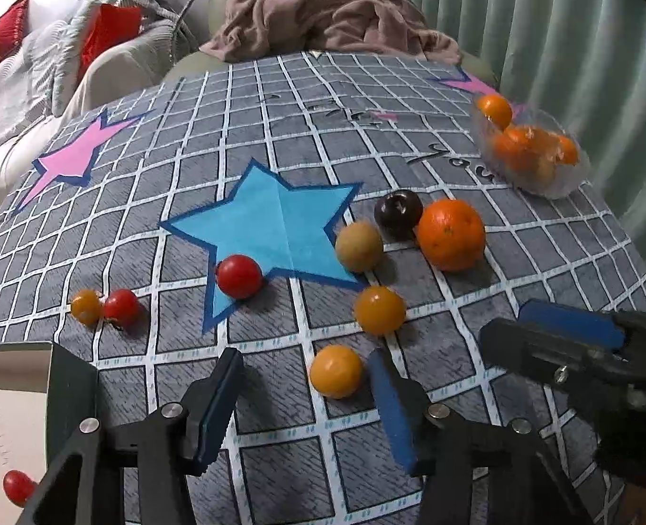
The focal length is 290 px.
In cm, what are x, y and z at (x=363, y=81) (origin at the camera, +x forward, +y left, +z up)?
(32.3, -5.5, 23.3)

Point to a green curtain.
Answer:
(586,49)

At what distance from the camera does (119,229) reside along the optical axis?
6.77 inches

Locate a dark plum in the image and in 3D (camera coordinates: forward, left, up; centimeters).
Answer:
[397,213], at (15.2, -4.0, 2.6)

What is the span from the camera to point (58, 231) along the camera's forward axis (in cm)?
17.5

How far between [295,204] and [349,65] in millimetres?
322

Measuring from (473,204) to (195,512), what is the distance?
0.796 feet

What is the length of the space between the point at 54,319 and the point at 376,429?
0.203 m

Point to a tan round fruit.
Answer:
(359, 246)

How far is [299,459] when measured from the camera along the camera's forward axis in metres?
0.099

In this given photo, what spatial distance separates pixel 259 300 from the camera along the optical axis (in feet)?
0.466

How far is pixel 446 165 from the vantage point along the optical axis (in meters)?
0.215

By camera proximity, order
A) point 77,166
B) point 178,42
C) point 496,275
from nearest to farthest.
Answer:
point 496,275 → point 77,166 → point 178,42

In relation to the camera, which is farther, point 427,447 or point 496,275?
point 496,275

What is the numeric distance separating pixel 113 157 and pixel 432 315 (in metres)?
0.321

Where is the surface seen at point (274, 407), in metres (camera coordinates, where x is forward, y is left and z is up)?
(0.112, 0.020, -0.061)

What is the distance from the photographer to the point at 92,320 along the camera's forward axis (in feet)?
0.417

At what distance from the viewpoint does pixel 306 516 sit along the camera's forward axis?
0.275 ft

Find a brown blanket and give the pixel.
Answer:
(330, 16)

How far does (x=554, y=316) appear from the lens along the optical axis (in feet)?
0.341

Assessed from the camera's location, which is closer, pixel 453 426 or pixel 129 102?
pixel 453 426
